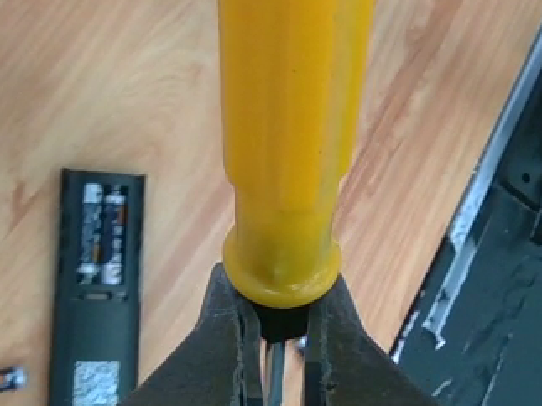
what's the real distance the screwdriver at 299,36 to point 447,113

375 mm.

Along the viewing direction, how far away is the screwdriver at 299,36?

77 mm.

How far away does point 136,193 sit from the point where this was shot?

348 mm.

